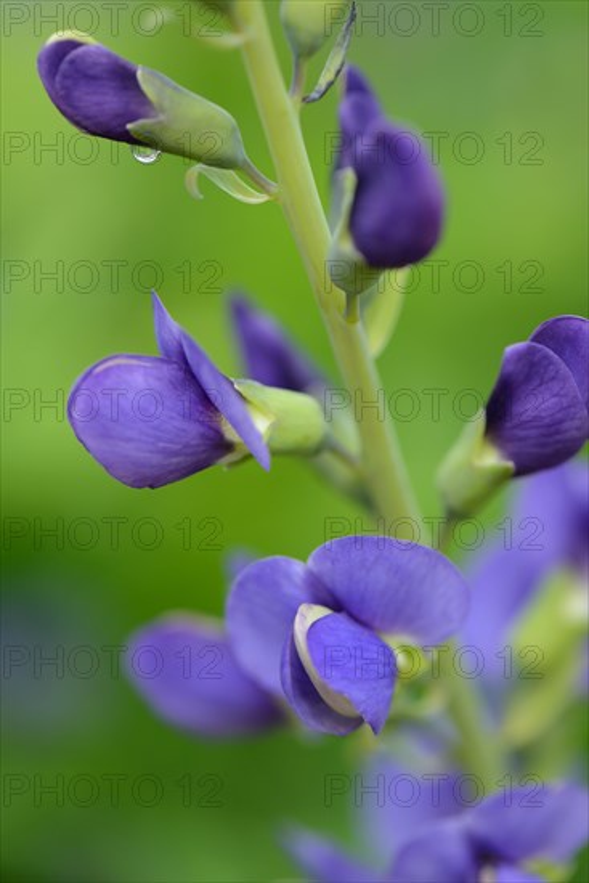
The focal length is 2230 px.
Hey, how wide's the flower bud seen at (135, 103) (cm)? Answer in JSON.
=> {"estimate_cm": 0.8}
Hey, how wide's the green calyx seen at (188, 124) (cm)? Answer in JSON.
=> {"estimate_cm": 0.6}
What is the longest dimension of the green calyx seen at (188, 124) (cm)? Answer in JSON.
=> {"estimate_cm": 1.4}
Compute the real length of the green sepal seen at (344, 246). (in cm) Answer in JSON.
=> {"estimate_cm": 1.4}
